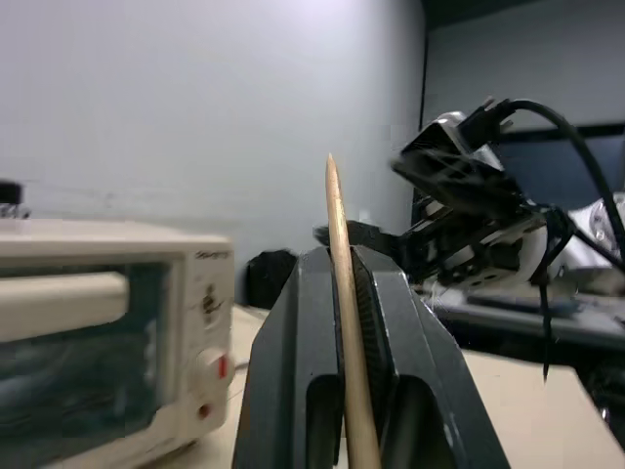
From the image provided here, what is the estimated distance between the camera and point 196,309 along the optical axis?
0.31 meters

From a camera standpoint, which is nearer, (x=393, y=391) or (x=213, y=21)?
(x=393, y=391)

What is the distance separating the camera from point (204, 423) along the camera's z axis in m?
0.32

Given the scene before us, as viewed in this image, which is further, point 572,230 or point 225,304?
point 225,304

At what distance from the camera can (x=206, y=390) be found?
1.045ft

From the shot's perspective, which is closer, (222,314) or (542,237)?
(542,237)

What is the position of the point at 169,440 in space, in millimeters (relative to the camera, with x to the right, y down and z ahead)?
(-111, 158, 298)

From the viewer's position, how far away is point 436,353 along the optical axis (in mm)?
63

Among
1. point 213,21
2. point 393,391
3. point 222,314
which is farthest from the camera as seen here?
point 213,21

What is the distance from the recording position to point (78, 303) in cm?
21.5

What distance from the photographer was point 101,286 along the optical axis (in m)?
0.23

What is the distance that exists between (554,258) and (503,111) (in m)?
0.10

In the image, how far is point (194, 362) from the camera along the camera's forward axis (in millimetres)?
309

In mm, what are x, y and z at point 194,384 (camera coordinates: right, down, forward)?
(-95, 119, 310)

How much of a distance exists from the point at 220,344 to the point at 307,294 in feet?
0.93

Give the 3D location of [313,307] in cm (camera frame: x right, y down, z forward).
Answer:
(0.0, 1.2, 6.8)

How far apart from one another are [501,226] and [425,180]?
0.06 meters

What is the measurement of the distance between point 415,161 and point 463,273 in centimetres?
7.8

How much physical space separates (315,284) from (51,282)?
7.54 inches

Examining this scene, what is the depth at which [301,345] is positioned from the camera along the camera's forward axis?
6.2 centimetres

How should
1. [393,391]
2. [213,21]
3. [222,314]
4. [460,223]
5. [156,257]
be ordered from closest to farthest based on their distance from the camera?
[393,391]
[460,223]
[156,257]
[222,314]
[213,21]

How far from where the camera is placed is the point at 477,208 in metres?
0.21

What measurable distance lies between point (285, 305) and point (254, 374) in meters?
0.01
